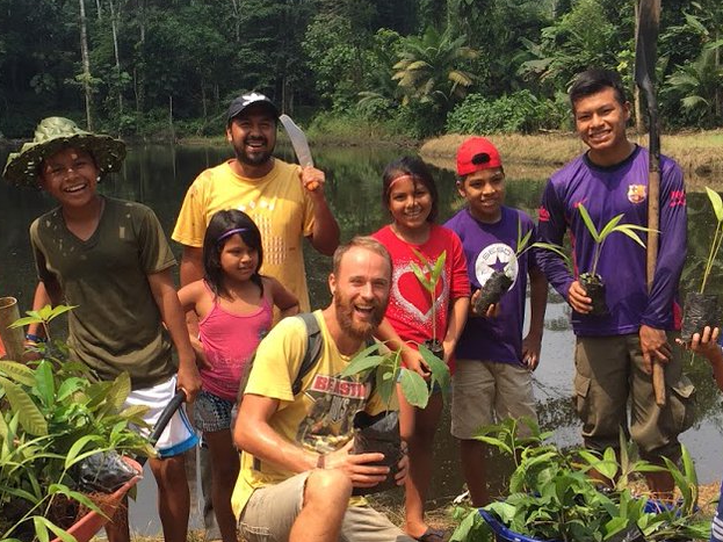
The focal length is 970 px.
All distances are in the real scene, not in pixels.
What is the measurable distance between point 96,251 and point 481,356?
5.65 feet

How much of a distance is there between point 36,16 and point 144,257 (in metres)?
46.7

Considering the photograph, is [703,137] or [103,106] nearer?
[703,137]

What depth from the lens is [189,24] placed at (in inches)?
1794

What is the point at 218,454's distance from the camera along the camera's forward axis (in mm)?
4006

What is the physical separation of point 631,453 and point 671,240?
0.85m

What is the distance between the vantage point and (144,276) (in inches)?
148

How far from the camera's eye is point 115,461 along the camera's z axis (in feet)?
9.40

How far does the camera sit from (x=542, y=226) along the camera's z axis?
164 inches

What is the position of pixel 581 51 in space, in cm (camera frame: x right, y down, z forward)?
(637, -632, 2866)

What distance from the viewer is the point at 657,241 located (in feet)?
12.4

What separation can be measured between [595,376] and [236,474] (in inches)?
61.9

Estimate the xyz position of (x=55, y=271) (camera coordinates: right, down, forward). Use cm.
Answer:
(-118, 0, 371)

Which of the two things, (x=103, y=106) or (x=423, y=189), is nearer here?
(x=423, y=189)

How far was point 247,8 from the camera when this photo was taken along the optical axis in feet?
151

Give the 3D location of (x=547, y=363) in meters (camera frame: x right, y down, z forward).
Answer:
(1.67, 0.84, 8.76)

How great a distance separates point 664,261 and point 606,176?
1.42 feet

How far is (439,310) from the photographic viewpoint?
13.6ft

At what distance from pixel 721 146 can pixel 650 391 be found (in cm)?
1833

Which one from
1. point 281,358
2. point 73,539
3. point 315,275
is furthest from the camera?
point 315,275

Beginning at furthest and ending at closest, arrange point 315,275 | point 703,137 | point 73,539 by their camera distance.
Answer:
point 703,137, point 315,275, point 73,539

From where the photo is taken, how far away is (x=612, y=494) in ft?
11.9
